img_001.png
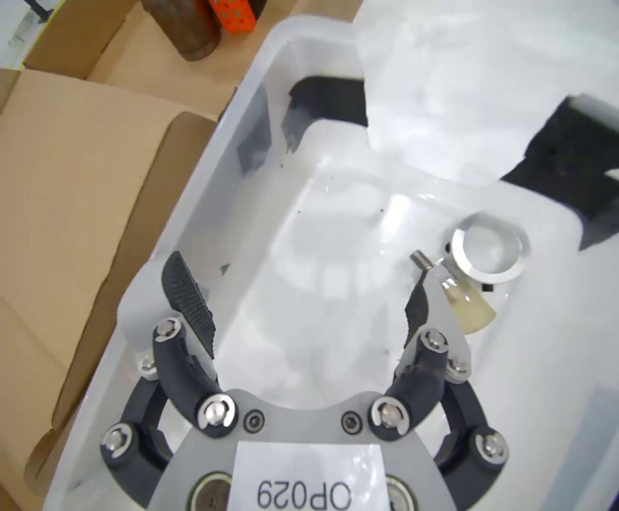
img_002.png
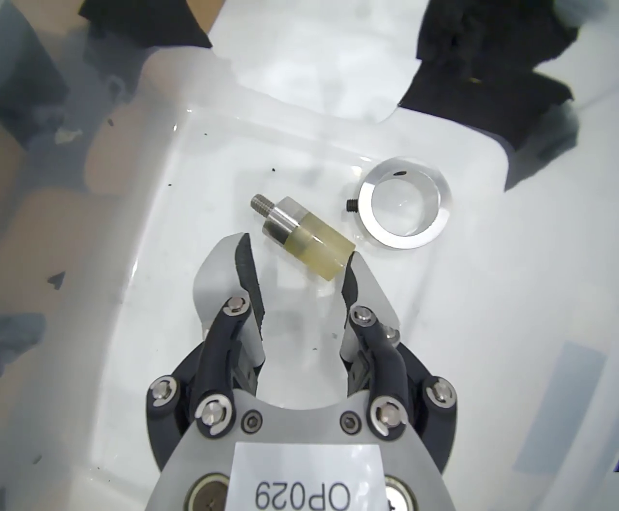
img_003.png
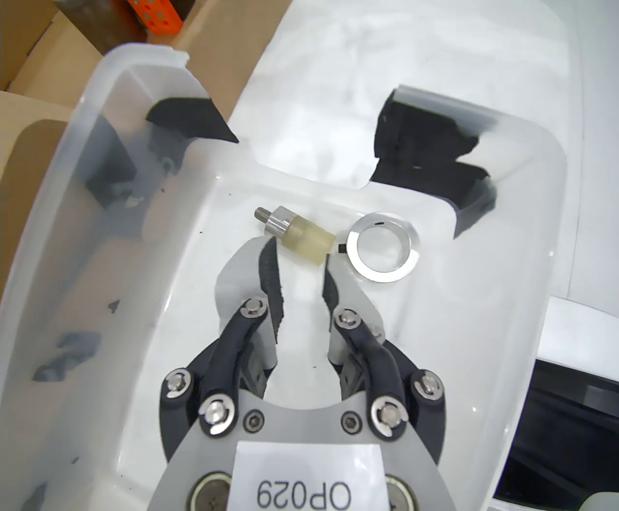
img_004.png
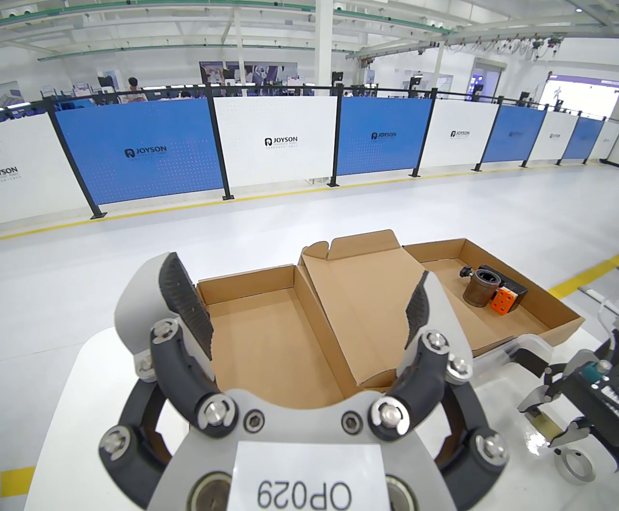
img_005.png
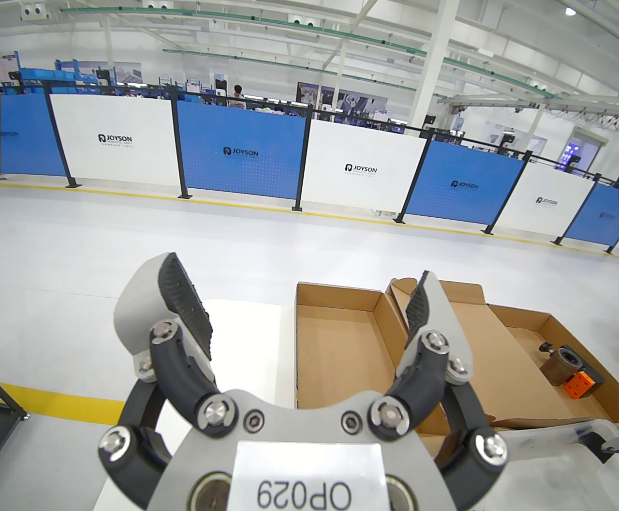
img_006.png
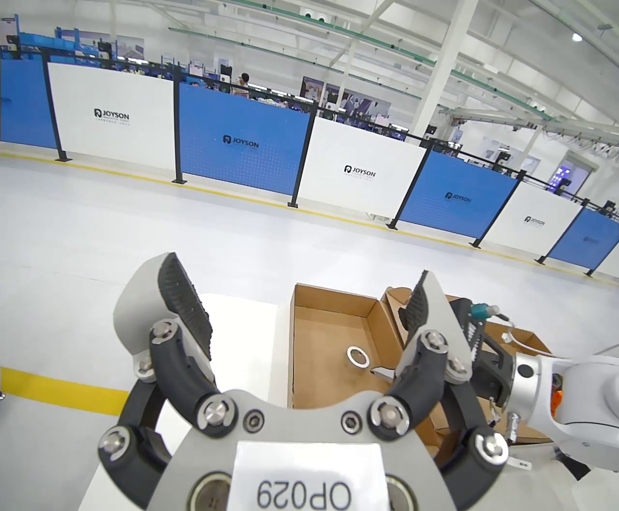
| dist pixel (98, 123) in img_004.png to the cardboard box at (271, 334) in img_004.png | 278 centimetres |
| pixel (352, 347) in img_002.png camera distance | 9 centimetres |
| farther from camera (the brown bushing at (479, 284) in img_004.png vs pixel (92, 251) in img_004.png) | pixel (92, 251) in img_004.png |
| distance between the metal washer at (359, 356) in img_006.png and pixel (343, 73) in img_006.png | 572 centimetres |
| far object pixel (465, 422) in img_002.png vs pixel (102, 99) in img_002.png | pixel (465, 422) in img_002.png |
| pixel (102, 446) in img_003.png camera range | 16 centimetres |
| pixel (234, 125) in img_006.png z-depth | 245 centimetres |
